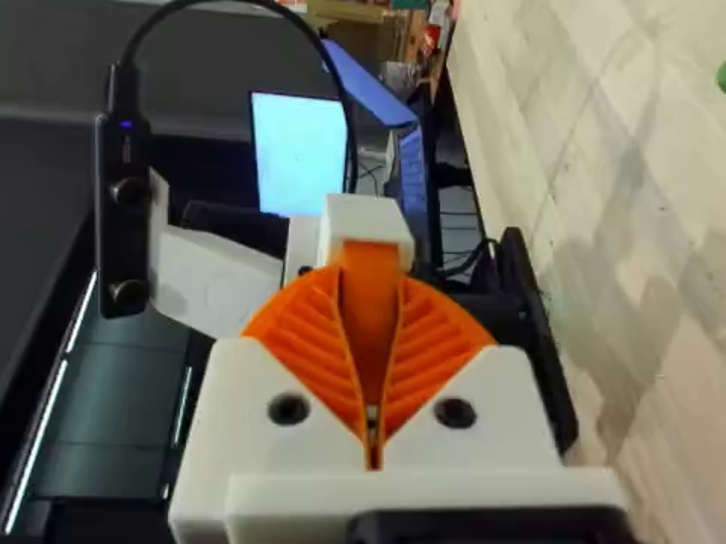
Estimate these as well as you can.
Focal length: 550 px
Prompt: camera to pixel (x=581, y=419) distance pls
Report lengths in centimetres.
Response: 35.7 centimetres

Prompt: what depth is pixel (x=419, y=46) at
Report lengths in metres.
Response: 1.505 metres

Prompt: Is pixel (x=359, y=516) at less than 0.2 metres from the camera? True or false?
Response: true

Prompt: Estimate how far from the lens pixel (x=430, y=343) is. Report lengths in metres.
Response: 0.144 metres

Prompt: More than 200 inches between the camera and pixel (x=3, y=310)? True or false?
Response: false

